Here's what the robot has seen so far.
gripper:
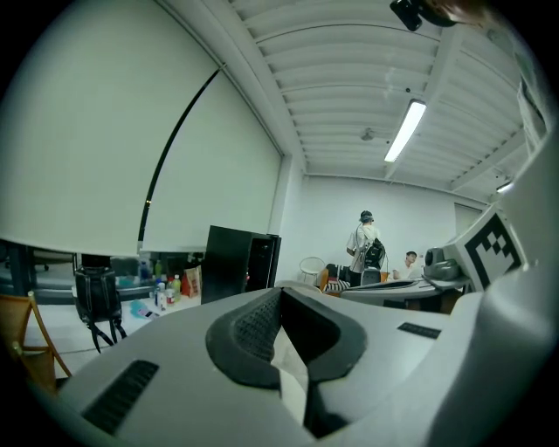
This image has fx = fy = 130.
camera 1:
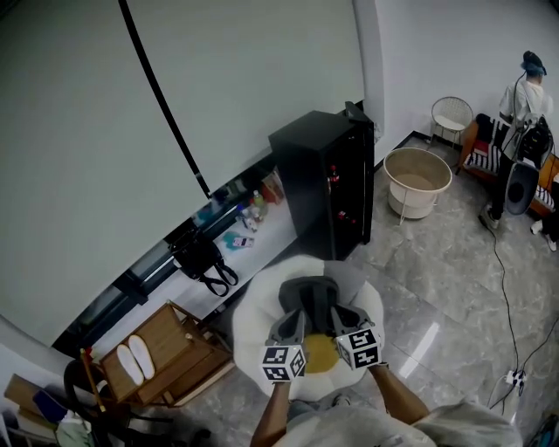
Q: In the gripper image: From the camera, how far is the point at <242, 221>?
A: 1.57 m
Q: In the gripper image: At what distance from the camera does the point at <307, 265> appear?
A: 2.73 m
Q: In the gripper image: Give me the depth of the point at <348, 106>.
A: 1.34 m
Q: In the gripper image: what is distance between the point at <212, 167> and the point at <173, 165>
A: 0.37 m
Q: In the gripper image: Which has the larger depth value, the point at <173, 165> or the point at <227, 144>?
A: The point at <227, 144>
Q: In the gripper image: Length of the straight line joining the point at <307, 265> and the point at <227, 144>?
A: 2.58 m
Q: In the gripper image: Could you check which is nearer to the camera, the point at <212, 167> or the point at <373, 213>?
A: The point at <212, 167>
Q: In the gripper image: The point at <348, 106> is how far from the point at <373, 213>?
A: 2.15 m
